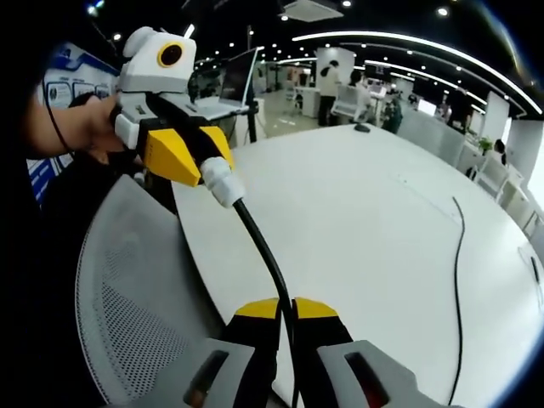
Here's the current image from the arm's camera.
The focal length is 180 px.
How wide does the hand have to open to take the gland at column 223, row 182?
1.8 centimeters

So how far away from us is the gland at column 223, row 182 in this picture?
10.1 centimeters

